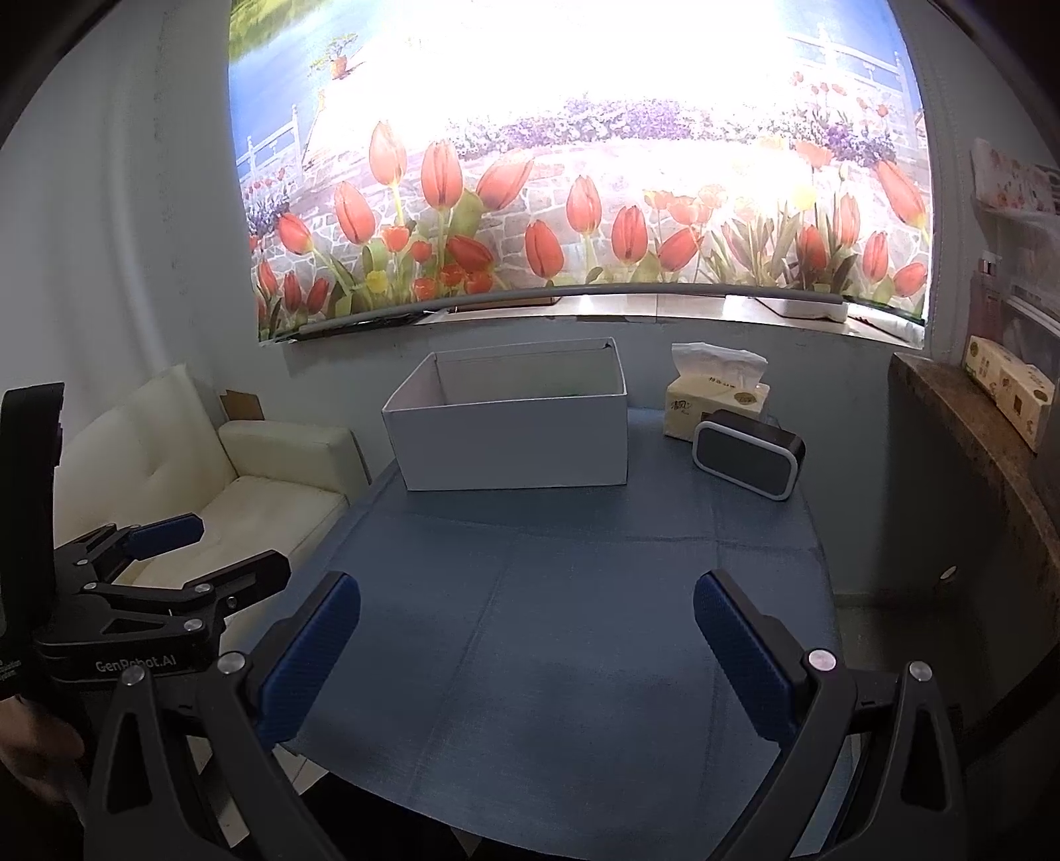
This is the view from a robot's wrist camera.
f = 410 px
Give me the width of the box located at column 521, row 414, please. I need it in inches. 11.0
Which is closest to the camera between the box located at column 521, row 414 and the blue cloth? blue cloth
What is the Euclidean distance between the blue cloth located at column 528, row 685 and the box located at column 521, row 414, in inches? 10.8
